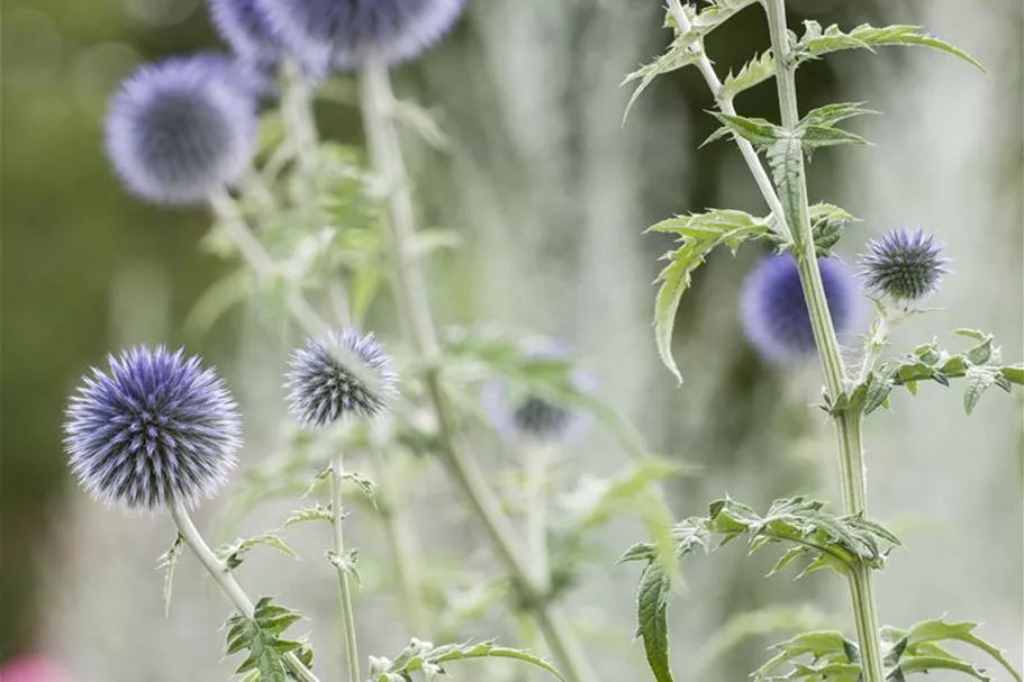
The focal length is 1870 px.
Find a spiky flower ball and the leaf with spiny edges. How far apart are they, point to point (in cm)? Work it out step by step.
Spiky flower ball: pixel (152, 429), depth: about 46.9 cm
Leaf with spiny edges: pixel (869, 39), depth: about 43.8 cm
Difference in the image plane: about 19.7 cm
Depth difference = 46.9 - 43.8 = 3.1 cm
Straight-line distance = sqrt(difference in the image plane^2 + depth difference^2) = sqrt(19.7^2 + 3.1^2) = 19.9 cm
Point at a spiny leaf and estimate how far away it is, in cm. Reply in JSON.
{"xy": [690, 260], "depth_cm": 45.3}
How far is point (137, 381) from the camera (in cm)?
46.8
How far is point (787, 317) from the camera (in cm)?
68.5
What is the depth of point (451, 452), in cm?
66.8
